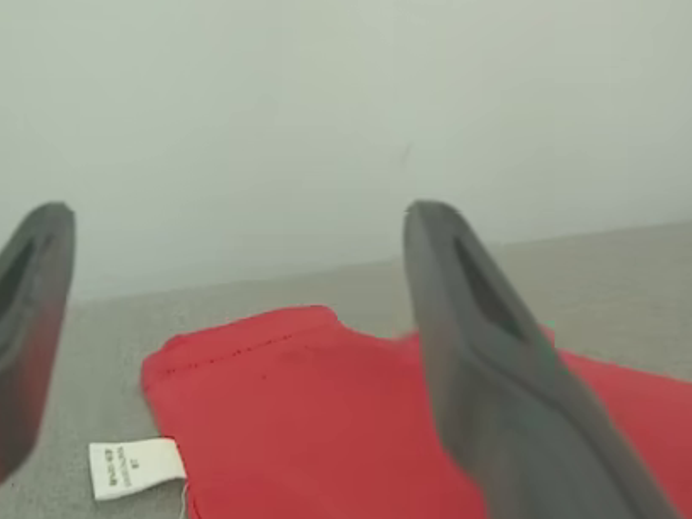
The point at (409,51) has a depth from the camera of 598 mm.
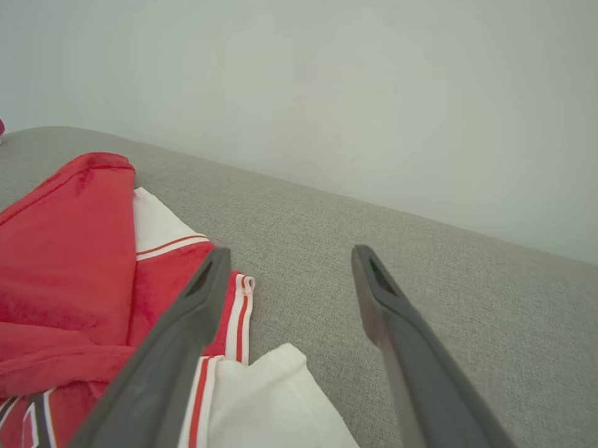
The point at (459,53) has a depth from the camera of 410 mm.
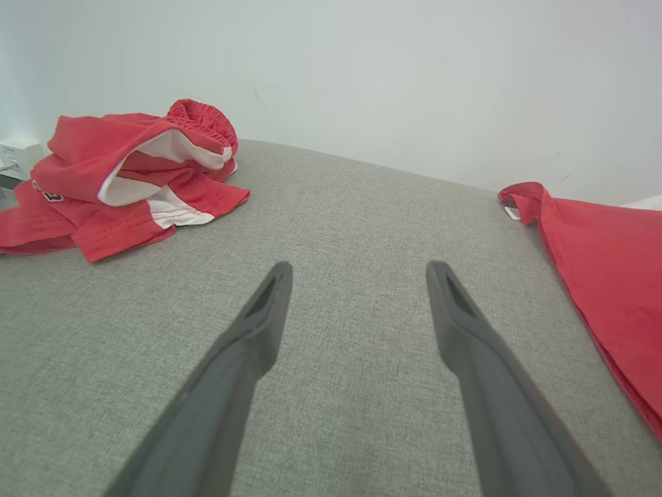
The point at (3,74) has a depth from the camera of 729 mm.
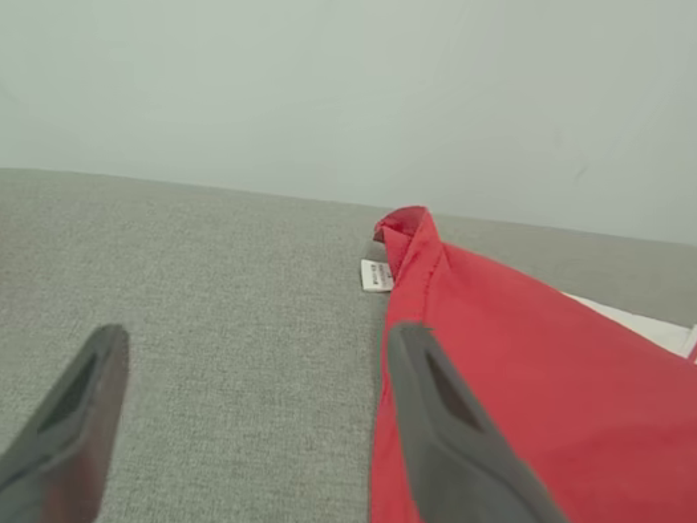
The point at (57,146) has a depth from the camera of 627 mm.
